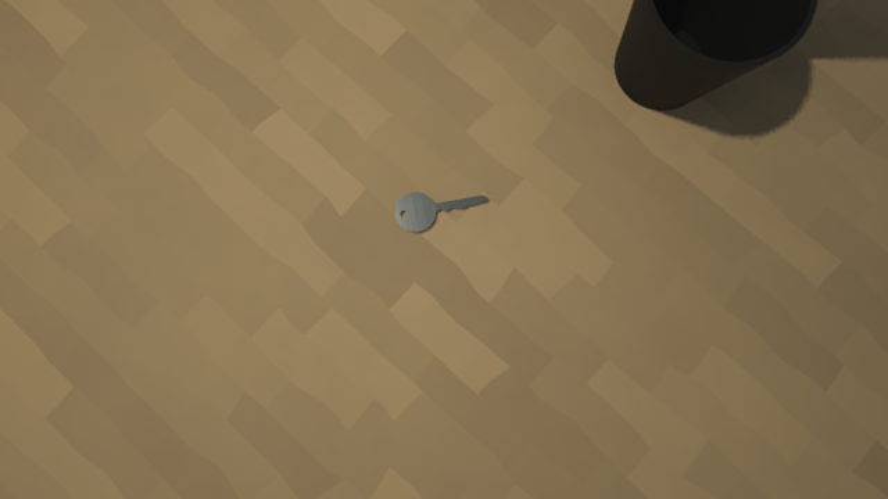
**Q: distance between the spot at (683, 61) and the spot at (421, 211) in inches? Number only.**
6.4

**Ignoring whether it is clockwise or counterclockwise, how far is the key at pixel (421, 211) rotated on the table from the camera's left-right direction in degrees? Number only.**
1

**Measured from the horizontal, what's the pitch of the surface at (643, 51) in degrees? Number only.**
82

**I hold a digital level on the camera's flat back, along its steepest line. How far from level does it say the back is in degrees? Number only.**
7

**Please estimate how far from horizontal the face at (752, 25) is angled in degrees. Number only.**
82

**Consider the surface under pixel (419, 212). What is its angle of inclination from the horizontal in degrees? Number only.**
0

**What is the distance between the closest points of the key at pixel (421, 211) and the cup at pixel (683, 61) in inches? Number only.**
4.3

